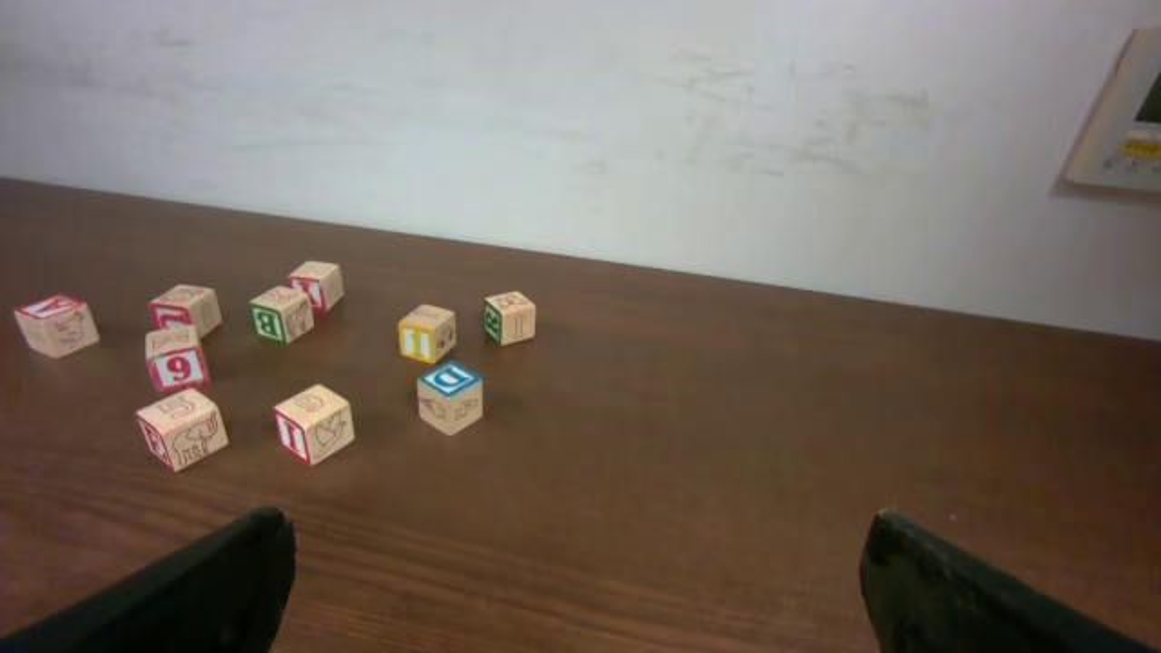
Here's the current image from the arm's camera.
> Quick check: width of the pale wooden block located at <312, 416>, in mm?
approx. 43 millimetres
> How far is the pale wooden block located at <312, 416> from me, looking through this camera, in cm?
approx. 33.3 centimetres
